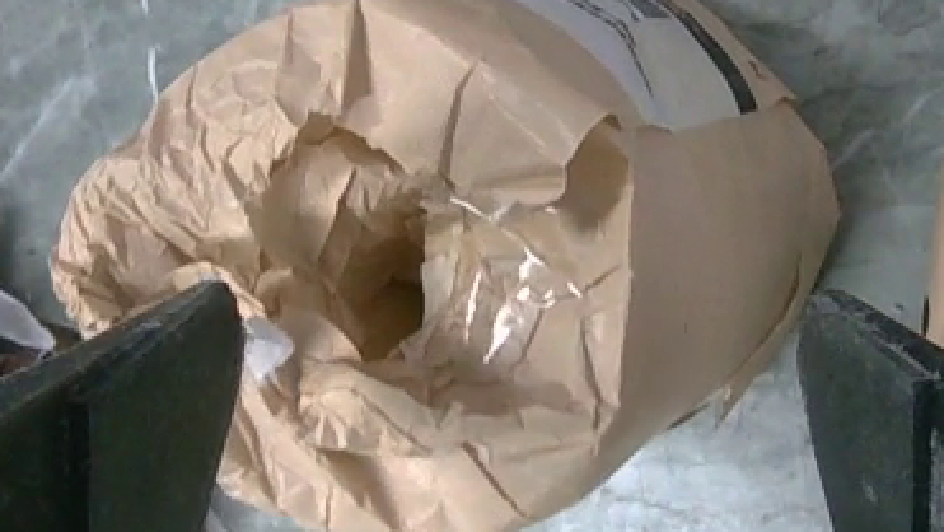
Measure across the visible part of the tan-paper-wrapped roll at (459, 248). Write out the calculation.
Actual span ~ 9.3 cm
Opposite edges: (296, 6), (610, 473)
Apparent span = sqrt((610 - 296)**2 + (473 - 6)**2) = 563 px
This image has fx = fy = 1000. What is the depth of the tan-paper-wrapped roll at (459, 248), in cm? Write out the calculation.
Distance from the camera = focal length * actual span / apparent span = 1000 * 9.3 / 563 = 16.5 cm
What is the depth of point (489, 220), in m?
0.17
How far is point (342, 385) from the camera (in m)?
0.17
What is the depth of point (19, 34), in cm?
40.4
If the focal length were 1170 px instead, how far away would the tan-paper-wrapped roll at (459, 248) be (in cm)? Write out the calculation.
Distance from the camera = focal length * actual span / apparent span = 1170 * 9.3 / 563 = 19.3 cm
